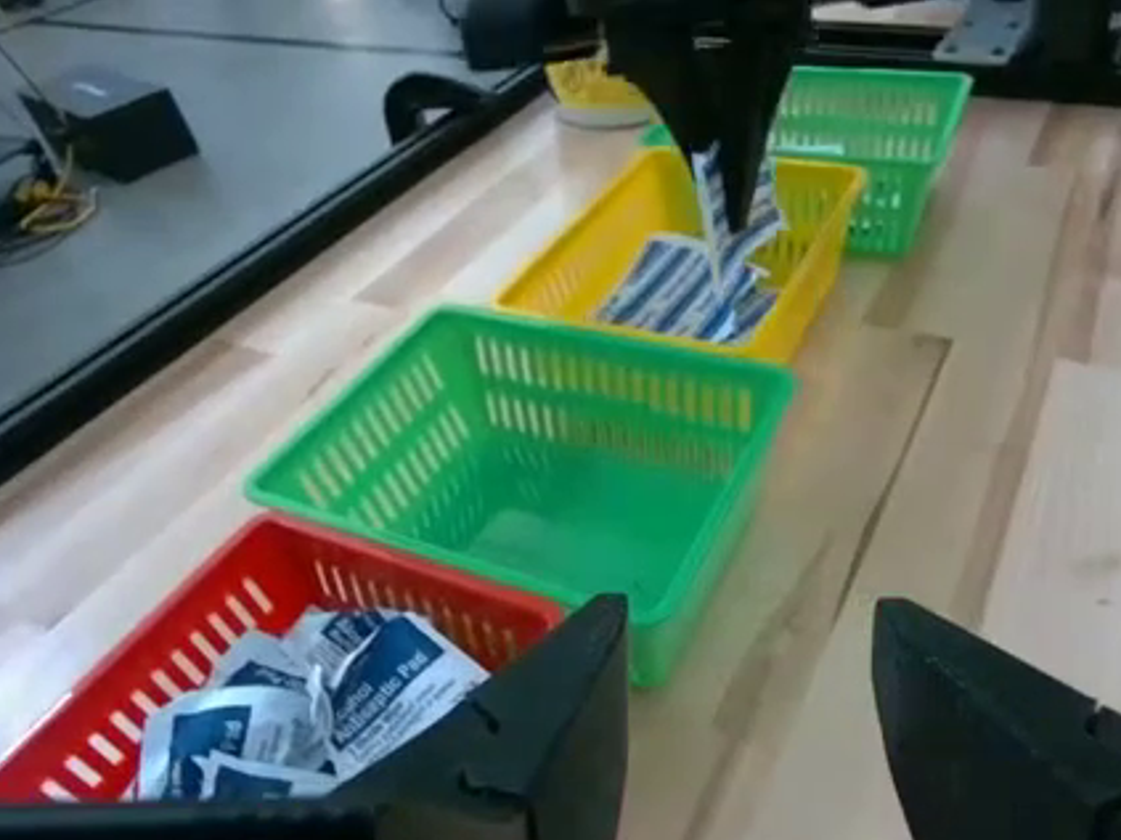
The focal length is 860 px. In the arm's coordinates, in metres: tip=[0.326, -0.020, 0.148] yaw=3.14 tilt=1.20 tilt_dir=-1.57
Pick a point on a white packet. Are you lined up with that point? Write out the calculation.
White packet: pixel (242, 722)
Going straight down, the gripper lands: below the image
Error right in the image ≈ -0.121 m
Error up in the image ≈ 0.052 m
Image right, in the arm's axes = (cos(yaw), sin(yaw)) = (cos(3.14), sin(3.14)) = (-1.000, 0.002)
Image up, in the arm's axes = (-sin(yaw), cos(yaw)) = (-0.002, -1.000)
Move = error right · image right + error up · image up = -0.121 · (-1.000, 0.002) + 0.052 · (-0.002, -1.000) = (0.121, -0.052) m
Goal = tip + move = (0.326, -0.020) + (0.121, -0.052) = (0.447, -0.072) m
Length of the move = √(0.121² + (-0.052)²) = 0.132 m
Lined up (within 0.02 m)? 0.132 ≥ 0.02, so no
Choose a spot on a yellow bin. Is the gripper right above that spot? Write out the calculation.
Yellow bin: pixel (560, 290)
Going straight down, the gripper lands: below the image
Error right in the image ≈ -0.063 m
Error up in the image ≈ 0.265 m
Image right, in the arm's axes = (cos(yaw), sin(yaw)) = (cos(3.14), sin(3.14)) = (-1.000, 0.002)
Image up, in the arm's axes = (-sin(yaw), cos(yaw)) = (-0.002, -1.000)
Move = error right · image right + error up · image up = -0.063 · (-1.000, 0.002) + 0.265 · (-0.002, -1.000) = (0.062, -0.265) m
Goal = tip + move = (0.326, -0.020) + (0.062, -0.265) = (0.388, -0.285) m
Length of the move = √(0.062² + (-0.265)²) = 0.272 m
Lined up (within 0.02 m)? 0.272 ≥ 0.02, so no
